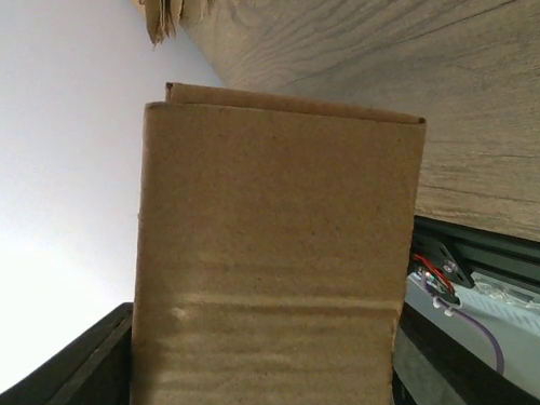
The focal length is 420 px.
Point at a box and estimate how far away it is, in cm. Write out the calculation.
Pixel: (274, 259)
Endpoints: (137, 256), (405, 271)
Size in the image = √((405 − 137)² + (271 − 256)²) = 268 px
True size ≈ 4.9 cm
Distance = focal length × true size / size in the image = 420 × 4.9 / 268 = 7.7 cm
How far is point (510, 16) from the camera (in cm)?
20.8
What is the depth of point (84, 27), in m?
0.695
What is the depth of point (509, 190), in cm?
29.8
